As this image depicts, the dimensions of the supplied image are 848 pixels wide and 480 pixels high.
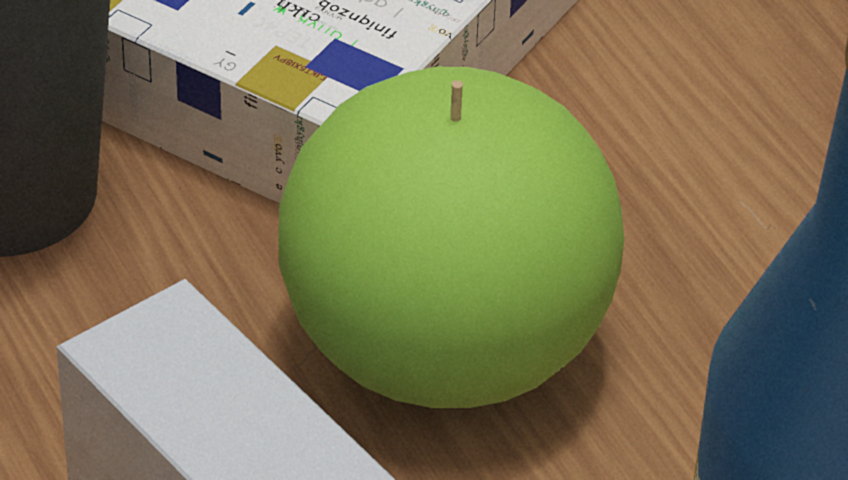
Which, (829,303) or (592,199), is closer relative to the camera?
(829,303)

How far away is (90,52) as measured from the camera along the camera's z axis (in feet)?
2.353

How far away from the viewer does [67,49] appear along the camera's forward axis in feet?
2.320

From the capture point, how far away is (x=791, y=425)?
1.691ft

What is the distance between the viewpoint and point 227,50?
0.757 meters

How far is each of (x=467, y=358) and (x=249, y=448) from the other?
6.1cm

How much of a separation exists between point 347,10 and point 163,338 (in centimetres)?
13.7

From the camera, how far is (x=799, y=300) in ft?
1.674

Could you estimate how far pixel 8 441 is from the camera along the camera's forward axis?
27.82 inches

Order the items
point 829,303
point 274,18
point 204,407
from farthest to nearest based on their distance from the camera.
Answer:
point 274,18 → point 204,407 → point 829,303

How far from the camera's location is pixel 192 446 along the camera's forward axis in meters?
0.643

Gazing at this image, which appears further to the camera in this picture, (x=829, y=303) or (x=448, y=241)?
(x=448, y=241)

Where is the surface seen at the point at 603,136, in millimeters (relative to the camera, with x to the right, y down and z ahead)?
(47, -27, 789)

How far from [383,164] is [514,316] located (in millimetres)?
45

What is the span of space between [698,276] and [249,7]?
0.134m

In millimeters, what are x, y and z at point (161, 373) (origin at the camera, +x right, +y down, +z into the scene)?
(-58, 29, 658)

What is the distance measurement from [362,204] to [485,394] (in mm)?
54

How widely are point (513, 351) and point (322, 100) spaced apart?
0.100m

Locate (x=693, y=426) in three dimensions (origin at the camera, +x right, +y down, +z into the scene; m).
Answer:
(0.064, 0.045, 0.716)

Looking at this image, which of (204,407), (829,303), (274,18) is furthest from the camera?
(274,18)

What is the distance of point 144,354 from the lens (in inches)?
26.06

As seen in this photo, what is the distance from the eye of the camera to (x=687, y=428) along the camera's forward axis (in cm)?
71.5

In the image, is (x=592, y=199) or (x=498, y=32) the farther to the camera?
(x=498, y=32)
